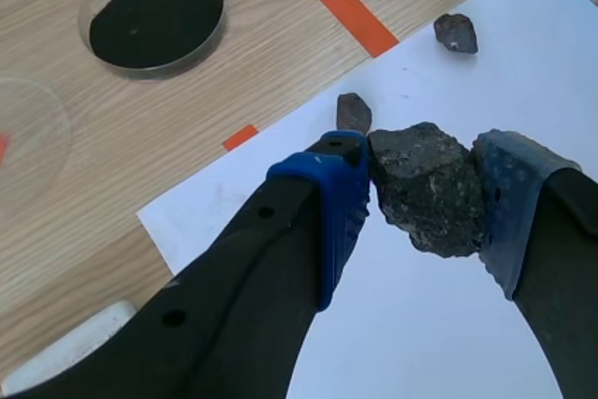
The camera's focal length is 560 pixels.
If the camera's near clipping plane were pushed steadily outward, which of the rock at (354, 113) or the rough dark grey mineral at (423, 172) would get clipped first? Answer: the rough dark grey mineral
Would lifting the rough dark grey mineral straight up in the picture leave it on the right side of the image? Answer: yes
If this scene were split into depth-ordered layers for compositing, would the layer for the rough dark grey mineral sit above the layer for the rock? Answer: yes
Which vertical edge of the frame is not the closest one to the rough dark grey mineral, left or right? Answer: left
